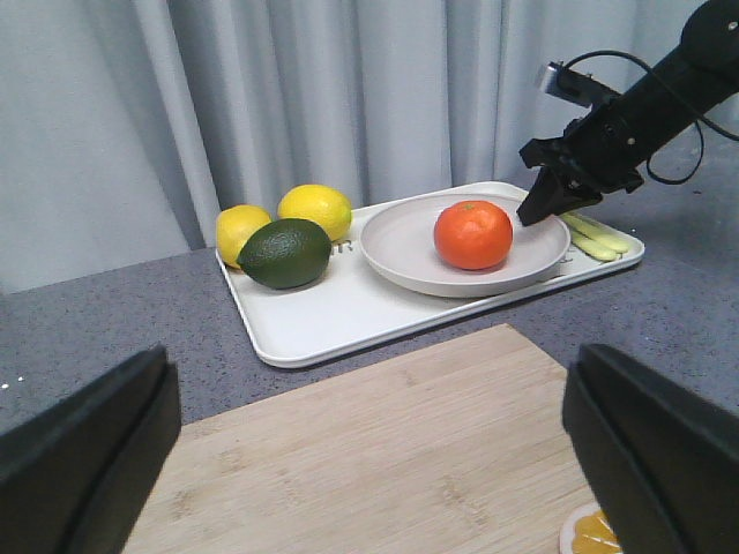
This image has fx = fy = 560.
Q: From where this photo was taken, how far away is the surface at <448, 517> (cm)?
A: about 28.8 centimeters
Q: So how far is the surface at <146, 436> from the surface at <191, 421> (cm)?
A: about 32.3 centimeters
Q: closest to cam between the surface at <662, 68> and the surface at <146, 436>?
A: the surface at <146, 436>
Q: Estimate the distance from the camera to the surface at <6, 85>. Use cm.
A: about 51.2 centimeters
